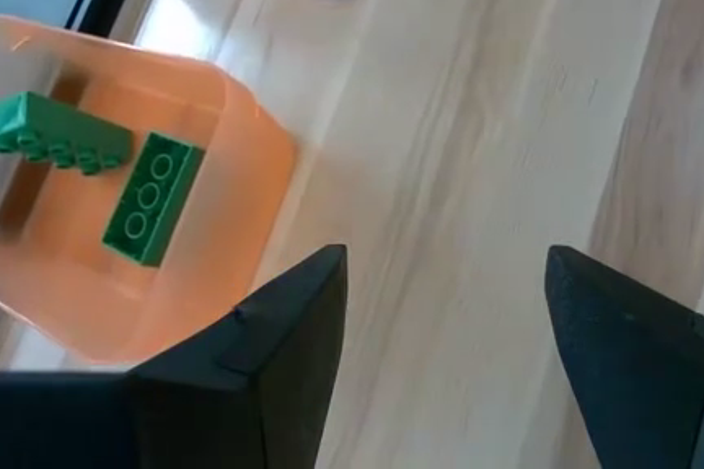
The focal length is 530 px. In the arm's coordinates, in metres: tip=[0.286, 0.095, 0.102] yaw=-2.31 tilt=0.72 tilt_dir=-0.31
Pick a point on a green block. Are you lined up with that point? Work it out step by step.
Green block: pixel (140, 225)
Where the gripper would land, going straight down: (533, 305)
Offset right in the image: about -0.191 m
Offset up in the image: about 0.043 m
Image right, in the arm's axes = (cos(yaw), sin(yaw)) = (cos(-2.31), sin(-2.31)) = (-0.674, -0.739)
Image up, in the arm's axes = (-sin(yaw), cos(yaw)) = (0.739, -0.674)
Move = offset right * image right + offset up * image up = -0.191 * (-0.674, -0.739) + 0.043 * (0.739, -0.674) = (0.161, 0.112) m
New position = tip + move = (0.286, 0.095) + (0.161, 0.112) = (0.447, 0.207) m
Length of the move = sqrt(0.161^2 + 0.112^2) = 0.196 m
Lined up (within 0.02 m)? 0.196 >= 0.02, so no
